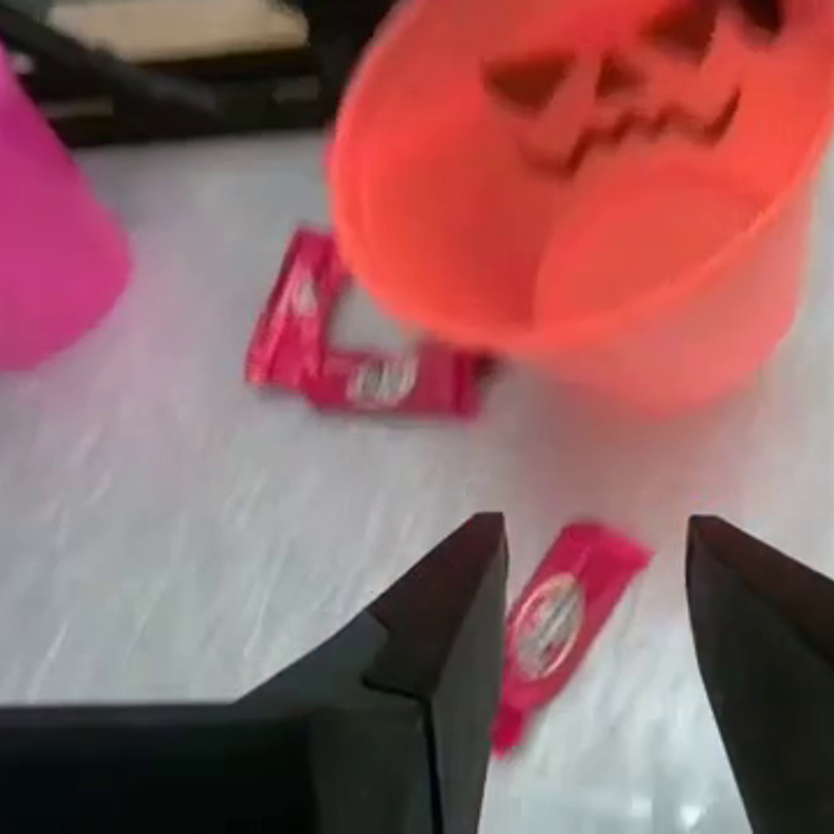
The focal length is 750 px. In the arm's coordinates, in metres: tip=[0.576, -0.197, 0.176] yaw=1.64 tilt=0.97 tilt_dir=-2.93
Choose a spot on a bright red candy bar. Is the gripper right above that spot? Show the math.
Bright red candy bar: pixel (596, 559)
Where the gripper would land: (661, 759)
Gap right in the image ≈ -0.017 m
Gap up in the image ≈ 0.071 m
Image right, in the arm's axes = (cos(yaw), sin(yaw)) = (cos(1.64), sin(1.64)) = (-0.069, 0.998)
Image up, in the arm's axes = (-sin(yaw), cos(yaw)) = (-0.998, -0.069)
Move = gap right × image right + gap up × image up = -0.017 × (-0.069, 0.998) + 0.071 × (-0.998, -0.069) = (-0.070, -0.022) m
Target = tip + move = (0.576, -0.197) + (-0.070, -0.022) = (0.506, -0.219) m
Length of the move = √((-0.070)² + (-0.022)²) = 0.073 m
Lined up (within 0.02 m)? 0.073 ≥ 0.02, so no
